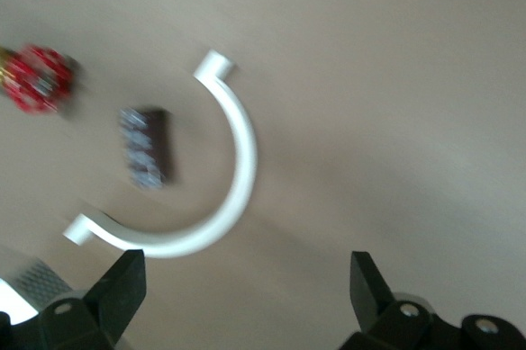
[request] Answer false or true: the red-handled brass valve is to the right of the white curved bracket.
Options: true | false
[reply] false
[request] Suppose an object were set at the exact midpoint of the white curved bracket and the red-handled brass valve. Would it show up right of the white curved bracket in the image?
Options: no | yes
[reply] no
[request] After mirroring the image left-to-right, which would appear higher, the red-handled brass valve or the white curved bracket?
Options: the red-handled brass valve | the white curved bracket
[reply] the red-handled brass valve
